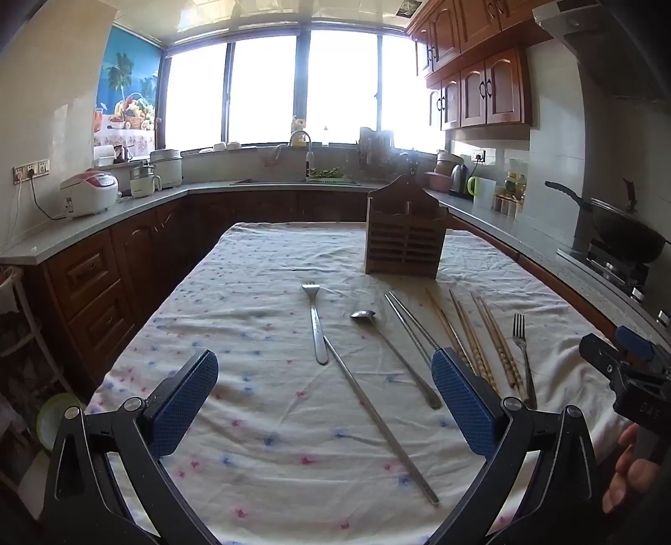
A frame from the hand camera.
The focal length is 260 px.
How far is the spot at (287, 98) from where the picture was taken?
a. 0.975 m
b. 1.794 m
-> b
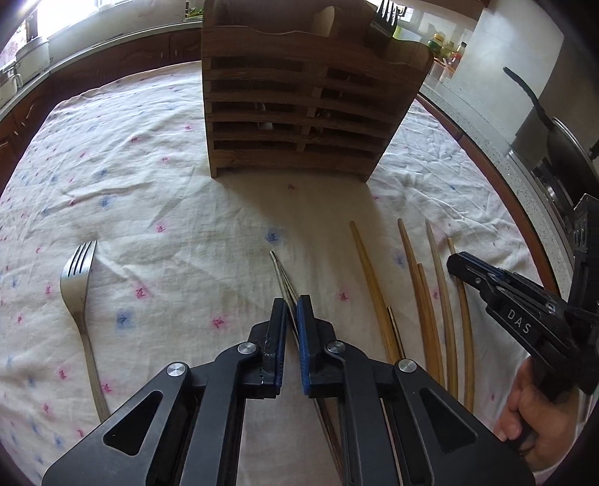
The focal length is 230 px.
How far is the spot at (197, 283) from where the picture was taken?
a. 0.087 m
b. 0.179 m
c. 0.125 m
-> c
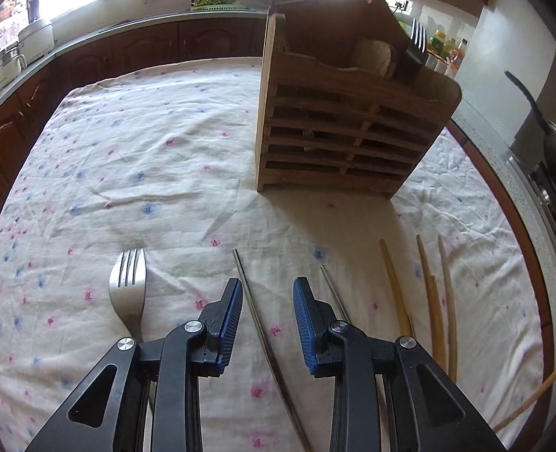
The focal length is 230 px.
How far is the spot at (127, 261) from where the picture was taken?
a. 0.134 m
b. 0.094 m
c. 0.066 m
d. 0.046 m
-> a
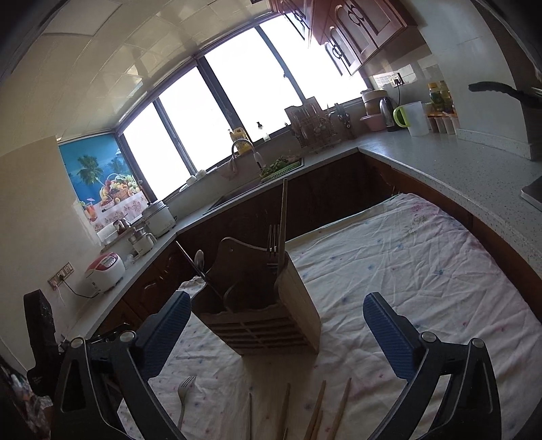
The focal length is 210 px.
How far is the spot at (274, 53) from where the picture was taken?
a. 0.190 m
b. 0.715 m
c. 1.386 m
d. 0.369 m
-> c
